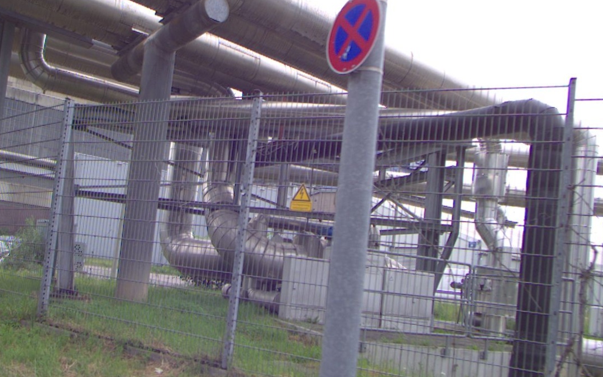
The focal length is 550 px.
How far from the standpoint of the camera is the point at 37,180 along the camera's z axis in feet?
20.8

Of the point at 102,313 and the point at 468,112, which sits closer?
the point at 468,112

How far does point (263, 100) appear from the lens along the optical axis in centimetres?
516

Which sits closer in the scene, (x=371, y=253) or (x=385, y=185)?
(x=371, y=253)

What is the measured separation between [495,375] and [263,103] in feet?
20.1

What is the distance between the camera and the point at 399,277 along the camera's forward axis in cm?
1084

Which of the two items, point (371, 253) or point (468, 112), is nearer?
point (371, 253)

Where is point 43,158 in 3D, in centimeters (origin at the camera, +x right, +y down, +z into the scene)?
(-309, -36, 632)

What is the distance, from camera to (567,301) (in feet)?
13.5

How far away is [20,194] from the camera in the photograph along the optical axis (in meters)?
6.57

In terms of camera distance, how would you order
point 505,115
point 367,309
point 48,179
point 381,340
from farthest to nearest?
point 381,340, point 48,179, point 505,115, point 367,309

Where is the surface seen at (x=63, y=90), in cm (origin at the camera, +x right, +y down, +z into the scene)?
(-459, -183, 1034)

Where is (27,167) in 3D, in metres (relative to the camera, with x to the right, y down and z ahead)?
(-3.43, -0.26, 6.56)

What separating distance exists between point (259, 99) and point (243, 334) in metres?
3.67

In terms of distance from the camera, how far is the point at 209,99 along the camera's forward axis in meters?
5.38

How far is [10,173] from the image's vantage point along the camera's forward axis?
22.0 ft

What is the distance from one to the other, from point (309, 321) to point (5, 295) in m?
5.11

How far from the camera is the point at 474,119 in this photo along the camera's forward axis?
14.9 ft

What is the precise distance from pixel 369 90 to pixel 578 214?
2088 millimetres

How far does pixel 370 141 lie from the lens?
2.96 meters

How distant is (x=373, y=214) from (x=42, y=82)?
9.01m

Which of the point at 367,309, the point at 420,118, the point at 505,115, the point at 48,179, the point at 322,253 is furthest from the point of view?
the point at 322,253

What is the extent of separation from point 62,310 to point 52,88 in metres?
5.55
